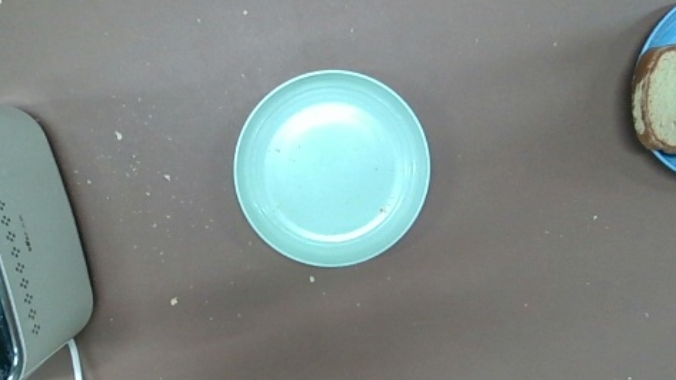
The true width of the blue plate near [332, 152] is 19.7 cm.
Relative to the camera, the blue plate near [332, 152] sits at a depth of 57.3 cm.
